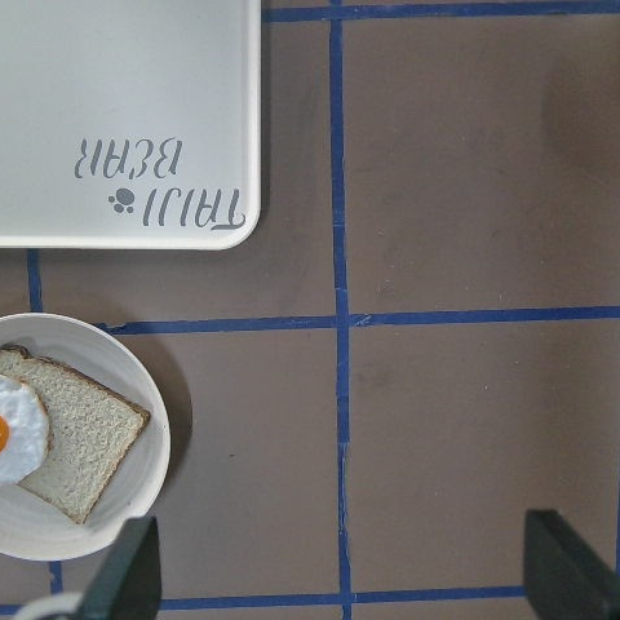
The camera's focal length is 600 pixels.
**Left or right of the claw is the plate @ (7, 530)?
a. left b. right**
a

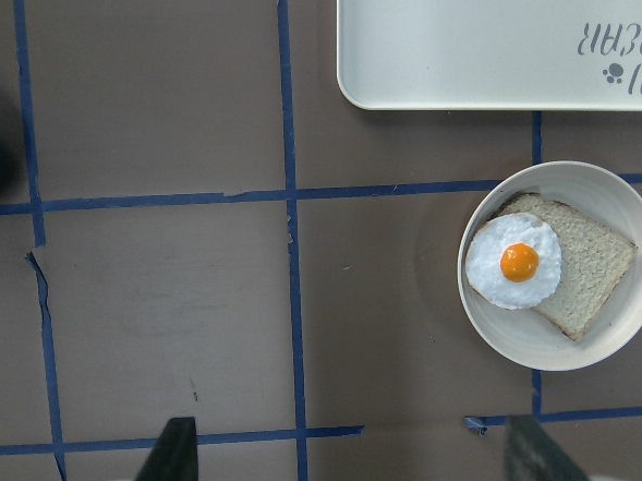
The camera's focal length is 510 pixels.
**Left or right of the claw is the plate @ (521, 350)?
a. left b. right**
b

